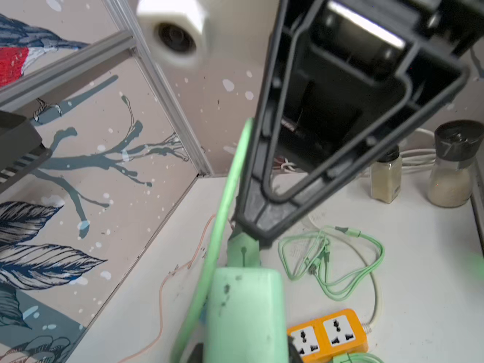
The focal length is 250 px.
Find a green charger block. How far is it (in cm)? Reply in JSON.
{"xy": [246, 346], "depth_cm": 7.2}
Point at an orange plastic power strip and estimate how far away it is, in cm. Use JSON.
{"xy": [334, 335], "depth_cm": 34.0}
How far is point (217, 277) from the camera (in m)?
0.081
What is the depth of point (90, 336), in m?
0.543
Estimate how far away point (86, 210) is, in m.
0.603
